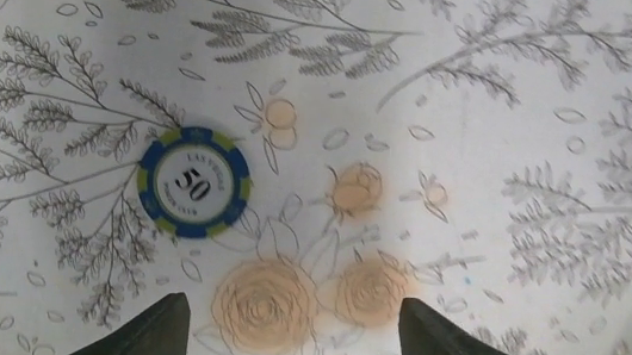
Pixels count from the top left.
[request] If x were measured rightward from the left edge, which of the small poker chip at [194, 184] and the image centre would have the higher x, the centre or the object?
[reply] The centre.
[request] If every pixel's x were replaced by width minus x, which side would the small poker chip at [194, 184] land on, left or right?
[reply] Right.
